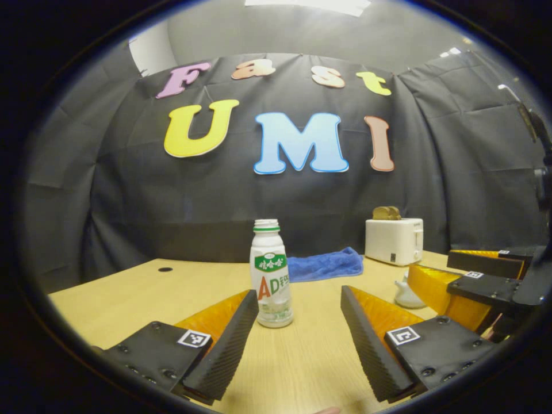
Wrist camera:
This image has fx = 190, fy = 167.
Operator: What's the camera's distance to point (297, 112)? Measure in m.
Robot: 0.743 m
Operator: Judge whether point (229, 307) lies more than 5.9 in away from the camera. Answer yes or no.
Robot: No
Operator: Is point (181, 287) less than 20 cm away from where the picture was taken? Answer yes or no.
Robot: No
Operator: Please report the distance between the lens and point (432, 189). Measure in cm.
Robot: 69.2 cm
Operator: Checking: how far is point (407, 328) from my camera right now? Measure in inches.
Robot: 2.2 in
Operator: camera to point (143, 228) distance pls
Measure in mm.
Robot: 713 mm
